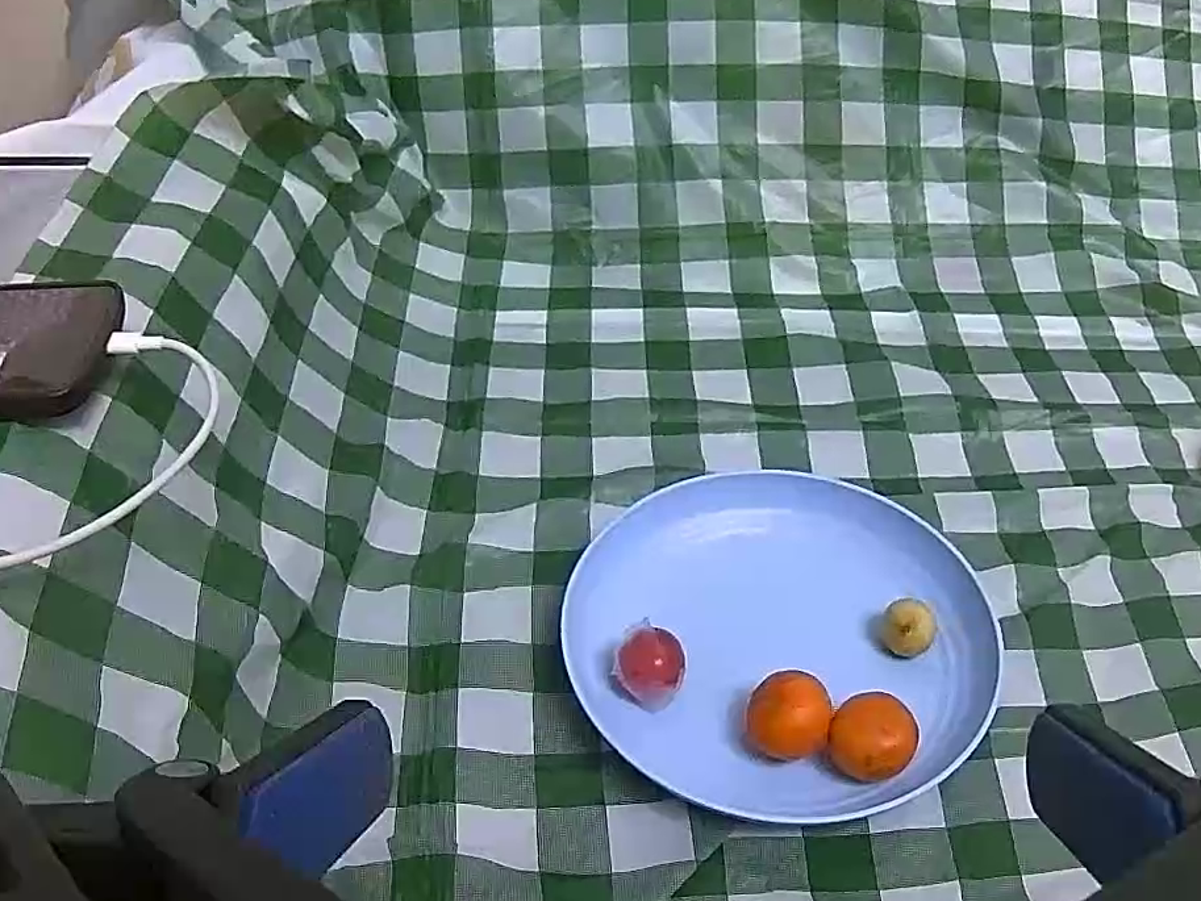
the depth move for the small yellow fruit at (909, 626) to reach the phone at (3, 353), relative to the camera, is closer
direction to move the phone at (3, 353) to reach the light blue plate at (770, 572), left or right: right
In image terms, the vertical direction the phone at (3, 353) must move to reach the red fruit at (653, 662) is down.
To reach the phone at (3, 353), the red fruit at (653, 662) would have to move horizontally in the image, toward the left.
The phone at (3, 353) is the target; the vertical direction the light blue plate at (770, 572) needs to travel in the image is up.
